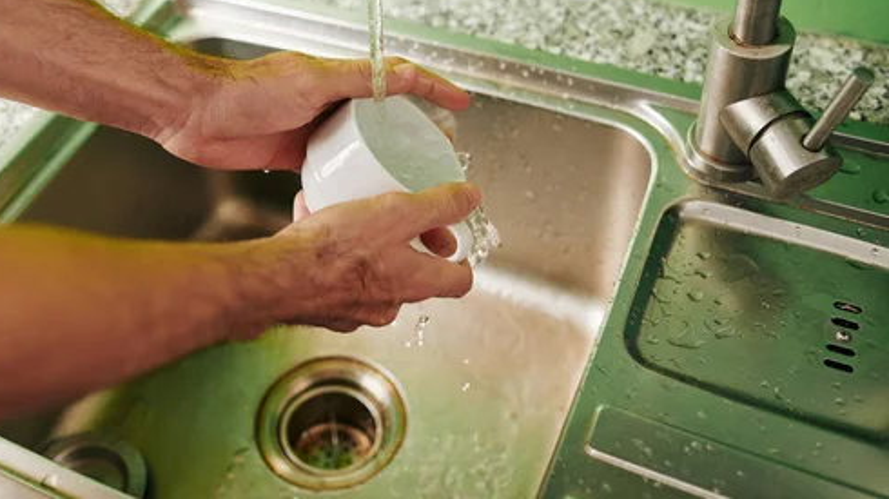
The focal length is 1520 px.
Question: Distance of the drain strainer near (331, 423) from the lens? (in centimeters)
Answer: About 116.0 cm.

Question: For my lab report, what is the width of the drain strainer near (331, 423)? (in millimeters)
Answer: About 114 mm.

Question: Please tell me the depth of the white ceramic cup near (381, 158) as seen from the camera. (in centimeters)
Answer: About 93.0 cm.

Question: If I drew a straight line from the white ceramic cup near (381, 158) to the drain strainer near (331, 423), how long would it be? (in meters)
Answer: About 0.310 m.

